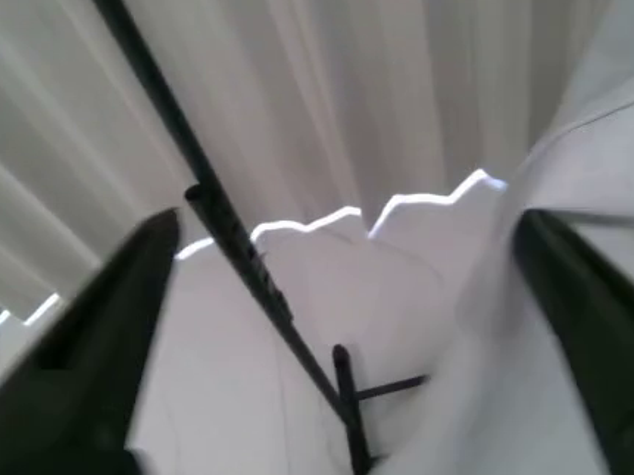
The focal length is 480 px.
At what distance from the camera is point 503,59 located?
1.086 metres

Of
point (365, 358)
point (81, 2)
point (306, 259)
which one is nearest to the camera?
point (81, 2)

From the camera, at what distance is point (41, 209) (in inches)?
46.64

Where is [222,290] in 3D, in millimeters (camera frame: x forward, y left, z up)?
(1361, 268, -152)

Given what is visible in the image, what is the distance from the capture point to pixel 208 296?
1.360 meters

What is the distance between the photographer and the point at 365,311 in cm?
119.9

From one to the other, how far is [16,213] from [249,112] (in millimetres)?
652

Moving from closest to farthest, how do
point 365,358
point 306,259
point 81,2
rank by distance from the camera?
point 81,2 < point 365,358 < point 306,259

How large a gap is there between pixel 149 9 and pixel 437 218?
86.9 centimetres

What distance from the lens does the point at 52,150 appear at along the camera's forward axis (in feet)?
3.635

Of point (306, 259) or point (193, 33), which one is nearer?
point (193, 33)

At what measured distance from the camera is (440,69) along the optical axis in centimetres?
109.2

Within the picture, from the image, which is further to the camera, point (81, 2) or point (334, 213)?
point (334, 213)

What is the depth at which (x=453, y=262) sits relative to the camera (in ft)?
3.996

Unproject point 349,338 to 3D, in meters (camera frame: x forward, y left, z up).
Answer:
(1.159, -0.080, -0.247)

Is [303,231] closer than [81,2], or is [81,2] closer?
[81,2]

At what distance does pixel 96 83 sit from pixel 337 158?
597 mm

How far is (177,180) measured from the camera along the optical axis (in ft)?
3.992

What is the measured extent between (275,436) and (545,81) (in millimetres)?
1041

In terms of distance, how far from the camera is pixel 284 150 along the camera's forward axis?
122.4 centimetres

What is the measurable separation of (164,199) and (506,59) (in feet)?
3.014

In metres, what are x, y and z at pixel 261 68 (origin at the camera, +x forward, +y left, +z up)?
(1.047, 0.123, 0.375)

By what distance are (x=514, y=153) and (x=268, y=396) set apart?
0.907m
